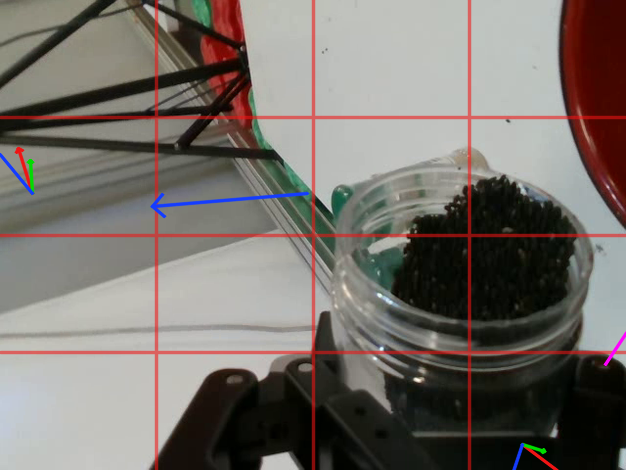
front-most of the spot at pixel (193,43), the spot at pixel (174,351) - the spot at pixel (174,351)
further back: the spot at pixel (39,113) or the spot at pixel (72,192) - the spot at pixel (72,192)
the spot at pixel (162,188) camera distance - 1197 mm
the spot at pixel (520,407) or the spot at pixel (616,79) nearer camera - the spot at pixel (520,407)
